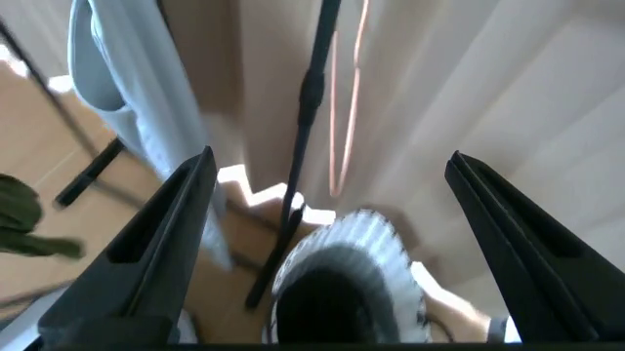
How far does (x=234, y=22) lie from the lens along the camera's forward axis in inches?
25.24

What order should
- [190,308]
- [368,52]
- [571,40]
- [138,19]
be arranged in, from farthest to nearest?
1. [190,308]
2. [368,52]
3. [571,40]
4. [138,19]

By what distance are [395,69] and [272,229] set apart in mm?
794

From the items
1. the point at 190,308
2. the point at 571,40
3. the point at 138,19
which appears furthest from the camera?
the point at 190,308

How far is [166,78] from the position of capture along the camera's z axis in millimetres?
352

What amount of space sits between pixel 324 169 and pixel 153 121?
616 mm

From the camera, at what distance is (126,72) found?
0.304 m

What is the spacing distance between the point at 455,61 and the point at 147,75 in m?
0.443

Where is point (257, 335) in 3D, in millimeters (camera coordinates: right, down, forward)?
(-173, 520, 1018)

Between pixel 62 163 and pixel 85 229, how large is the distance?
310mm

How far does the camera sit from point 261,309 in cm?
106.1

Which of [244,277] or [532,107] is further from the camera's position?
[244,277]

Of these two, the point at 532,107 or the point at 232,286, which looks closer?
the point at 532,107

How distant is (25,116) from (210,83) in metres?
0.995

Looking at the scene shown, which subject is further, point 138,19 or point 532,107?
point 532,107

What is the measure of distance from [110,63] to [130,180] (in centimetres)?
103.3

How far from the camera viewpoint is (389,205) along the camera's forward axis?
924mm

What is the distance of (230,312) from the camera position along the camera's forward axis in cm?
104.5

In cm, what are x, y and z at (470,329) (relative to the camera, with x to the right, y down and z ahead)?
(56.2, 53.9, 109.7)

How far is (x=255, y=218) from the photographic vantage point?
119.6 centimetres

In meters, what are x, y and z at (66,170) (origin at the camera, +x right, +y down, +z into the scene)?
(-0.931, -0.024, 1.186)

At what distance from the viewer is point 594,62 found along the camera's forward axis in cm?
41.8

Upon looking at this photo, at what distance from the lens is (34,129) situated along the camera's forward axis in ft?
4.083
